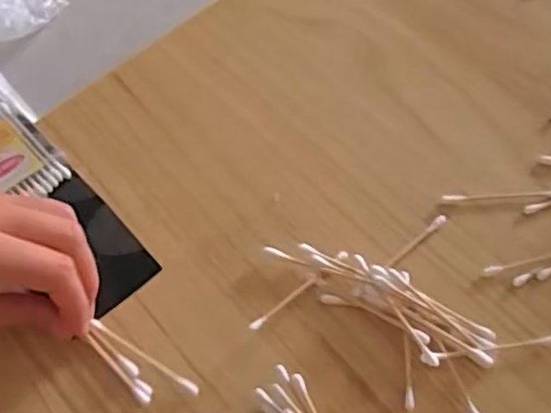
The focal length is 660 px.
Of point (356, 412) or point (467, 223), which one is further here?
point (467, 223)

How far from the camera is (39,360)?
0.320m

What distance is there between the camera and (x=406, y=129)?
1.268 ft

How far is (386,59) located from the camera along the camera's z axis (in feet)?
1.361

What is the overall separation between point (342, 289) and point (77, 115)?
0.618 feet

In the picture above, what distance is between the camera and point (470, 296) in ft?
1.110

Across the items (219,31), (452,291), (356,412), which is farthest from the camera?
(219,31)

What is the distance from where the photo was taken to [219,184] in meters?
0.370

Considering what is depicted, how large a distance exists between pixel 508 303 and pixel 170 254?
0.178m

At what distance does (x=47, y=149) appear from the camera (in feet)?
1.245

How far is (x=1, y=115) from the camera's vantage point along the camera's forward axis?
15.35 inches

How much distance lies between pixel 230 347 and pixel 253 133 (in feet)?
0.424

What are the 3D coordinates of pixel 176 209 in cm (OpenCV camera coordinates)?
(-5.4, 0.3, 36.3)

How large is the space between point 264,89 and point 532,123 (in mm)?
156

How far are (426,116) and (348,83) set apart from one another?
0.164 feet

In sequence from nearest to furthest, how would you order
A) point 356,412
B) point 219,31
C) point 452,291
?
1. point 356,412
2. point 452,291
3. point 219,31

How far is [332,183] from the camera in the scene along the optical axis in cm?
37.0

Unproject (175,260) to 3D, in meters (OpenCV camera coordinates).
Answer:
(-0.053, 0.030, 0.349)

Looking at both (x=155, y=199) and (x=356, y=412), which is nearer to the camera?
(x=356, y=412)

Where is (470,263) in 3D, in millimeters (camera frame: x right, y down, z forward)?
(102, 31, 345)

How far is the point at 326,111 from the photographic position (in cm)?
39.2
